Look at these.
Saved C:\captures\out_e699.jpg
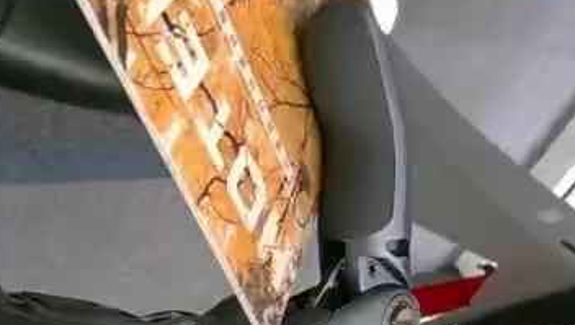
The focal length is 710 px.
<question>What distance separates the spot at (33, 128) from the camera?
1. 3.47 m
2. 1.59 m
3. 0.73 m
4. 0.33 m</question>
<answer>2. 1.59 m</answer>
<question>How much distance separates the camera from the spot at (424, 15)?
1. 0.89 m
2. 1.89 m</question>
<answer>2. 1.89 m</answer>
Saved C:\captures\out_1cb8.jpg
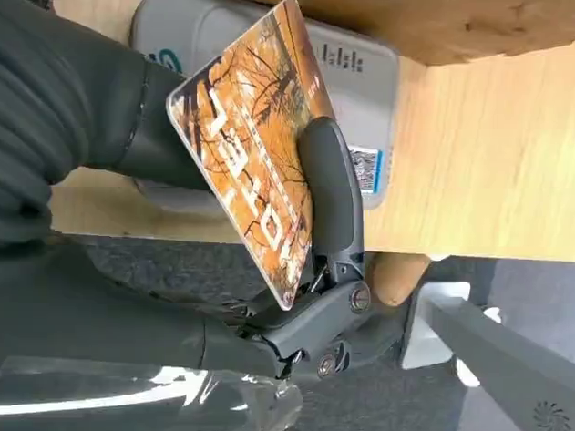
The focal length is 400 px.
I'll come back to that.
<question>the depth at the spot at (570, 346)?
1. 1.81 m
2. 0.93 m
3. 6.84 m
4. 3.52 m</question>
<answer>1. 1.81 m</answer>
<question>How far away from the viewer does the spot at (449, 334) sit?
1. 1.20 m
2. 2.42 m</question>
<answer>1. 1.20 m</answer>
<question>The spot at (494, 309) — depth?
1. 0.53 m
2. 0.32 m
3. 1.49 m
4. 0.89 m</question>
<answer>3. 1.49 m</answer>
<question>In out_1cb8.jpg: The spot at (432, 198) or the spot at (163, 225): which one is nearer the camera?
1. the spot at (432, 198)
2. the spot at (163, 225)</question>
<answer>2. the spot at (163, 225)</answer>
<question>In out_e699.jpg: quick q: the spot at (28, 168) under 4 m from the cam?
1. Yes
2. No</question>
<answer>1. Yes</answer>
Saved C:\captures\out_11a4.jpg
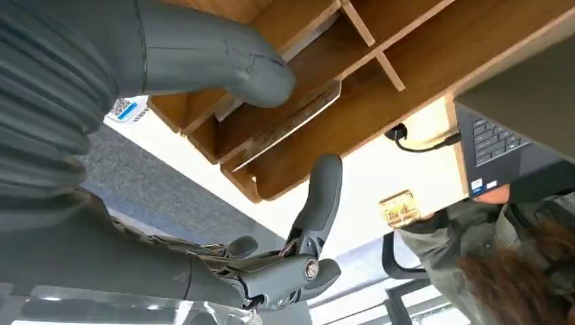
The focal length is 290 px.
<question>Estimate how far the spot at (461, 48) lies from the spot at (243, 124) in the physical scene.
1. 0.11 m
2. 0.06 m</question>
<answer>1. 0.11 m</answer>
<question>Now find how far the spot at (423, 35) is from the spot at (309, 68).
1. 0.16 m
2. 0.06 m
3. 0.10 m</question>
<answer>2. 0.06 m</answer>
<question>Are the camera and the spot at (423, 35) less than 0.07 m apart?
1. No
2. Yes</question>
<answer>1. No</answer>
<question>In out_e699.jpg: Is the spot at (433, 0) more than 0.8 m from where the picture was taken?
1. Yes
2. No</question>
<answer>1. Yes</answer>
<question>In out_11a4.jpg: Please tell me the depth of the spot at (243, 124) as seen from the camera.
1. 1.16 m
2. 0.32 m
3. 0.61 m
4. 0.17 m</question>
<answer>4. 0.17 m</answer>
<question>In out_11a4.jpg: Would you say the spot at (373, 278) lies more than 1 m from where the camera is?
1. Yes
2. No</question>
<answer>1. Yes</answer>
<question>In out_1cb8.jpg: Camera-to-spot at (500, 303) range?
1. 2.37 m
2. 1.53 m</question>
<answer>2. 1.53 m</answer>
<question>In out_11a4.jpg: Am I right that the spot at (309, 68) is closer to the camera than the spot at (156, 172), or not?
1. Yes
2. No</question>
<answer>1. Yes</answer>
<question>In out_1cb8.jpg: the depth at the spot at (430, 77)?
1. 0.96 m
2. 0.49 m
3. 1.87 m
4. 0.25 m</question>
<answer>4. 0.25 m</answer>
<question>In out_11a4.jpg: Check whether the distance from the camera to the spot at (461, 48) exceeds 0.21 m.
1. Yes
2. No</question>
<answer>2. No</answer>
